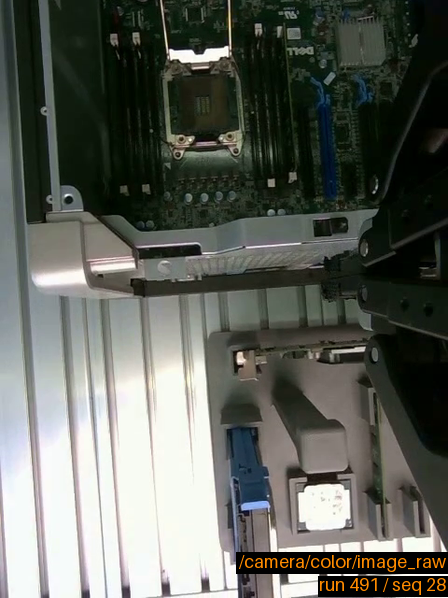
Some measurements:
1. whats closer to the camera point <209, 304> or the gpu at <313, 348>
The gpu at <313, 348>
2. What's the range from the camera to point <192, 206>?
0.351 m
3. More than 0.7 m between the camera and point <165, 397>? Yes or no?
No
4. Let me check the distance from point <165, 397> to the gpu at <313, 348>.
0.162 m
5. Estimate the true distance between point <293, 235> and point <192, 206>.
0.172 m
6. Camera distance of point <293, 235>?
0.204 m
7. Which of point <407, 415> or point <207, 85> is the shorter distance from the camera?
Point <407, 415>
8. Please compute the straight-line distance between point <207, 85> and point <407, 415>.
0.360 m
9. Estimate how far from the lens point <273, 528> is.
0.223 m
